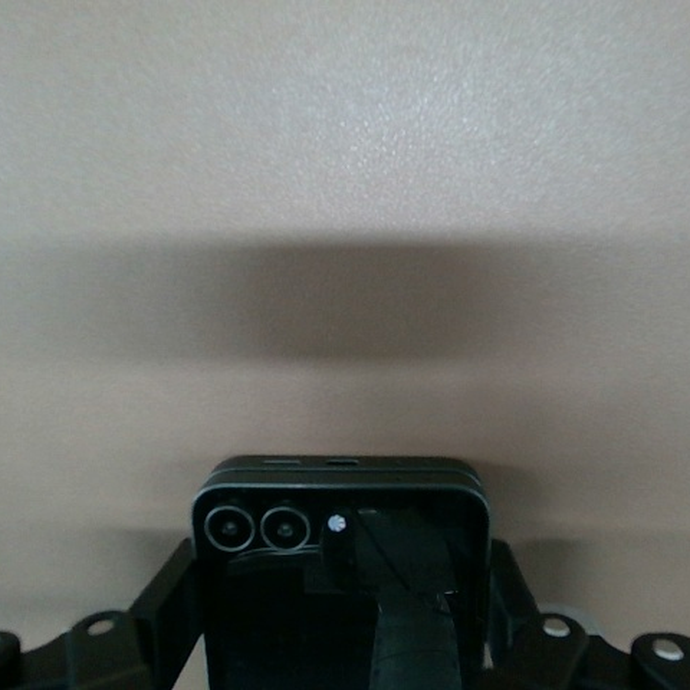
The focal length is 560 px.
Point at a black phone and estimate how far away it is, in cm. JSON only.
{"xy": [344, 564], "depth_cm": 13.5}
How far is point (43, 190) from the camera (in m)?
0.129
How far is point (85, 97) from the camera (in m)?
0.123
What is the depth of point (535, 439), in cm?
13.8
